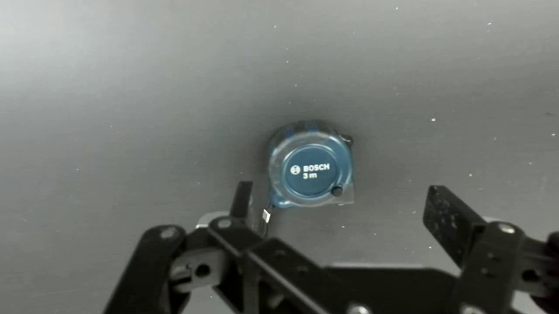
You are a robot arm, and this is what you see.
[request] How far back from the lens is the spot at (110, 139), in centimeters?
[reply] 23.8 cm
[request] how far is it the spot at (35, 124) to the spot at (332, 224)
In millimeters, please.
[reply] 239 mm
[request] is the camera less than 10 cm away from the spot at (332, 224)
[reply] no
